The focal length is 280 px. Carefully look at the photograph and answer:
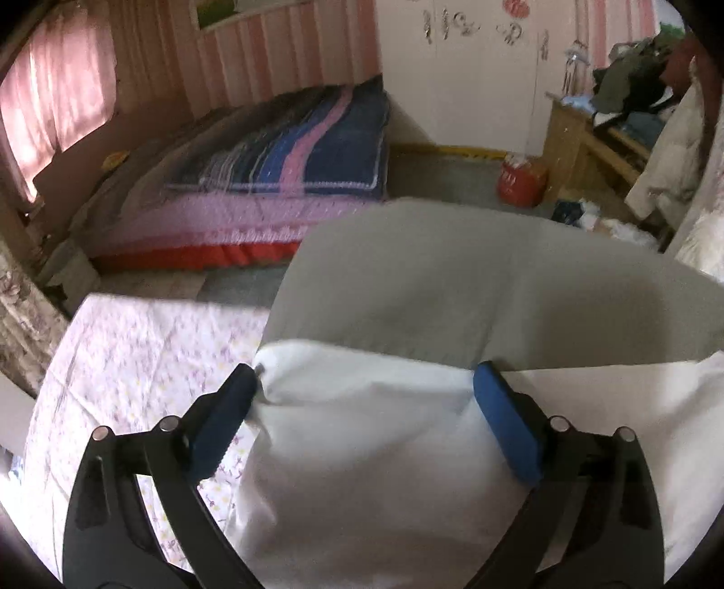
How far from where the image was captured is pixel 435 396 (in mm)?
100

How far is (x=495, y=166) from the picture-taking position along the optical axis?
189.3 cm

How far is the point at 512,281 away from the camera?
0.12 m

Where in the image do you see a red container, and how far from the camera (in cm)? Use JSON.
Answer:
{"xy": [521, 181], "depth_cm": 139.1}

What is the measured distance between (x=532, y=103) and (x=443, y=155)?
35.92 inches

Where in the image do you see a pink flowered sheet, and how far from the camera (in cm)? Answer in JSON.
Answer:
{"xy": [136, 363], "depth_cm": 15.1}

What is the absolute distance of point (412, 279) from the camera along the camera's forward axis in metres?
0.13

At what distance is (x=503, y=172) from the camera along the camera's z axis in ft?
4.91

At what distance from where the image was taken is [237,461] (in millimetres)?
111

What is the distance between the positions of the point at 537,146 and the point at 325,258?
8.271 ft

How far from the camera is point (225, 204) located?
36.58 inches

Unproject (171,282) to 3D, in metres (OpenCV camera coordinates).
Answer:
(-1.007, -0.041, 1.232)

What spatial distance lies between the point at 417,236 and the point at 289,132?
1.19 m

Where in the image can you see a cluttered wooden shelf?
(588, 136)

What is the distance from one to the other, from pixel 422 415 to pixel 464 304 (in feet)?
0.17

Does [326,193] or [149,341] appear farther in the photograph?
[326,193]

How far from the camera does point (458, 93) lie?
161.8 centimetres

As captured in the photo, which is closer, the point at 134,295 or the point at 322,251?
the point at 322,251

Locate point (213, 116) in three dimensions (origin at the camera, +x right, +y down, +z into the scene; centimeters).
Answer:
(-135.6, -158.3, 191.7)

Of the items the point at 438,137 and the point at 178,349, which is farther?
the point at 438,137
